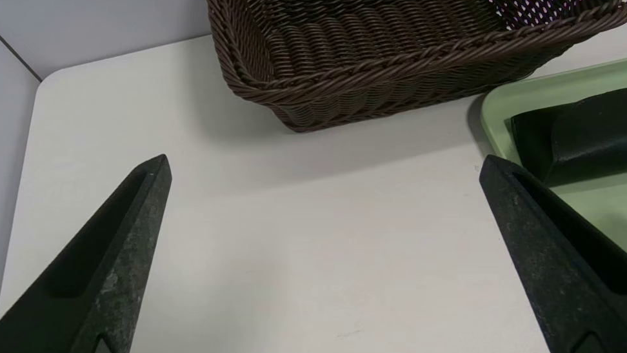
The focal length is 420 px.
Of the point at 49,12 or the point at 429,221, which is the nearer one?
the point at 429,221

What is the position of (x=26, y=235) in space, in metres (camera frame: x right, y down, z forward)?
(-0.258, 0.053, 0.356)

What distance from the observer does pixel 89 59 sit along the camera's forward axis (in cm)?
45.2

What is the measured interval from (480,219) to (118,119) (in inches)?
13.79

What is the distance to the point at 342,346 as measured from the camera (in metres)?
0.29

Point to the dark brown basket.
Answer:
(395, 46)

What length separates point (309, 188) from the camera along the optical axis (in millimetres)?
356

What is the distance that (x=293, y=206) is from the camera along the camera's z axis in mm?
348

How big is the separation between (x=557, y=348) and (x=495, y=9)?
40.6cm

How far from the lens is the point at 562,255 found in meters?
0.09

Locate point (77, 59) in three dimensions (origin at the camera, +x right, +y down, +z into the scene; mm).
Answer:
(-265, -131, 448)

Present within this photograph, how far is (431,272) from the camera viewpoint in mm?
313

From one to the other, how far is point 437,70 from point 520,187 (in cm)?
20.7

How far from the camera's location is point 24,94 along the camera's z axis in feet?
1.41

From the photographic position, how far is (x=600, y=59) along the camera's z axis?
1.301 ft

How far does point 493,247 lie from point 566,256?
251 millimetres

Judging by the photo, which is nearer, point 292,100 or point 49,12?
point 292,100

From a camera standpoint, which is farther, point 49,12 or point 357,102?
point 49,12
